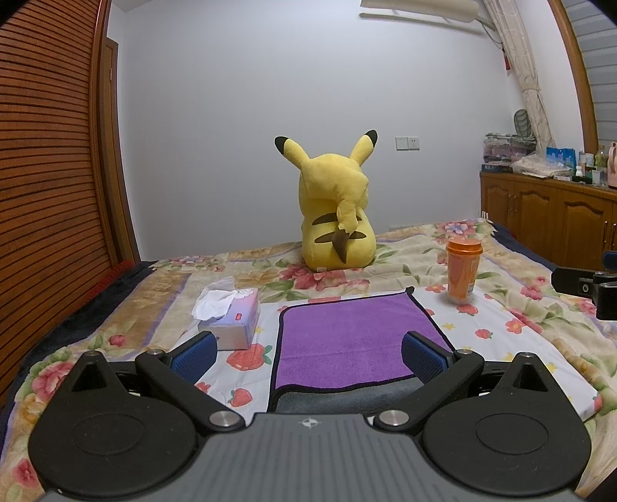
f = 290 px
distance from camera to the orange lidded cup at (462, 270):
53.5 cm
proximity winner the tissue box at (231, 316) vs the cabinet at (547, 216):
The tissue box
camera-to-yellow plush toy at (335, 216) distance:
84.6 cm
camera depth of the purple towel at (343, 340):
49.4 cm
